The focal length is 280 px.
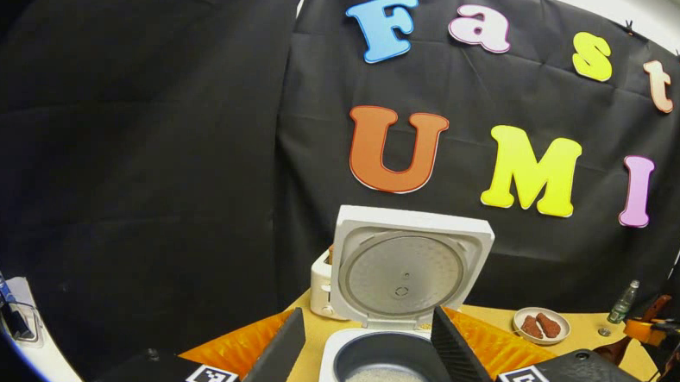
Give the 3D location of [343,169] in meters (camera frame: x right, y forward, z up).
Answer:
(0.009, 0.862, 0.077)

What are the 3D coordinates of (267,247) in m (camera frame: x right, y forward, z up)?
(-0.248, 0.895, -0.215)

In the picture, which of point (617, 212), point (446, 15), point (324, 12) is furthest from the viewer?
point (324, 12)

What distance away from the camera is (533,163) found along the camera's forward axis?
67.9cm

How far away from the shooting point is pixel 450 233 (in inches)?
12.64

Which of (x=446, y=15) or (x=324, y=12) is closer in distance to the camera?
(x=446, y=15)

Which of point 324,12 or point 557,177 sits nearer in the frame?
point 557,177

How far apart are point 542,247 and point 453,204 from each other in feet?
1.11

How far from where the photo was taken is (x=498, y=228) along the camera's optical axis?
72.9 cm

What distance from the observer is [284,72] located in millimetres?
814

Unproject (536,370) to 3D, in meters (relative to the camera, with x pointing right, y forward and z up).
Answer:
(0.061, 0.054, -0.068)

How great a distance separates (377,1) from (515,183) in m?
0.85

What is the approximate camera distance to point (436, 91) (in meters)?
0.76

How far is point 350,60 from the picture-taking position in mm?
826

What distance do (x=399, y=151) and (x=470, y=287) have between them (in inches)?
21.63

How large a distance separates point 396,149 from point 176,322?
0.91m

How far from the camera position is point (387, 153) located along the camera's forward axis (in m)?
0.83

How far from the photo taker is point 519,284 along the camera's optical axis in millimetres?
703

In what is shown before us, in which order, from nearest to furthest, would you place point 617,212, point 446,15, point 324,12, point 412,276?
point 412,276
point 617,212
point 446,15
point 324,12

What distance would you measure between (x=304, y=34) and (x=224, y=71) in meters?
0.35

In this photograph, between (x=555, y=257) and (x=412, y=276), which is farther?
(x=555, y=257)

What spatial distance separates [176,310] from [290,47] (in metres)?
1.01

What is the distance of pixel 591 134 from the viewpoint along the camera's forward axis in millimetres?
581
